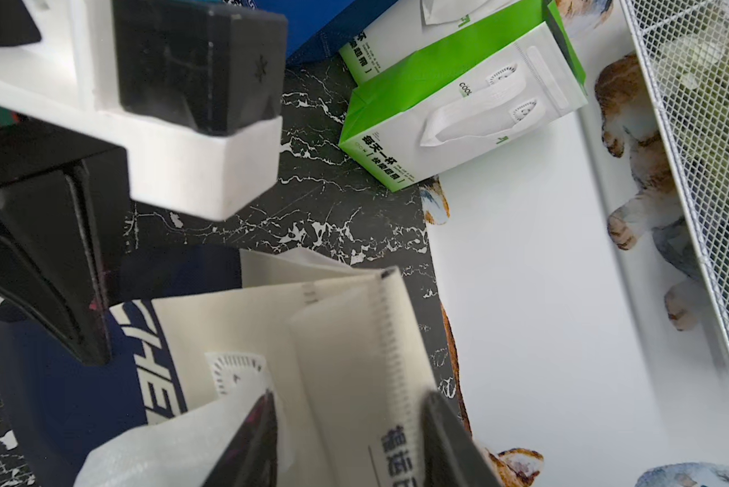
how long the bag at (488,83) in real life
(Unit: meters) 0.263
what is distance of the bag at (488,83) to the camera
(Unit: meters) 0.379
how wide the bag at (488,83) is (meters)? 0.134
